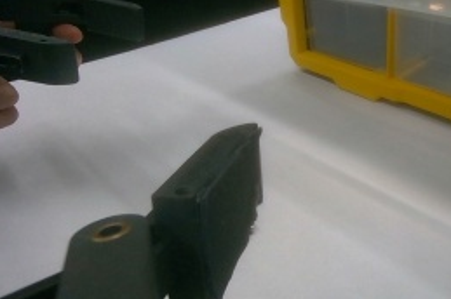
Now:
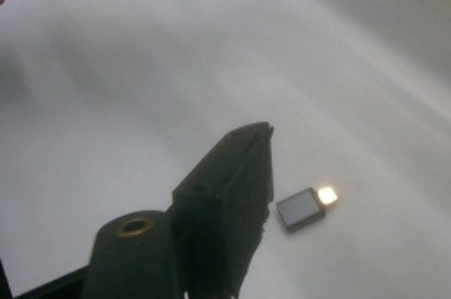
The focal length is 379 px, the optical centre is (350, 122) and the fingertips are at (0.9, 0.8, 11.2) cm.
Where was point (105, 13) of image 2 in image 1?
[85, 129]
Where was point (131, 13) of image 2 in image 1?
[106, 127]
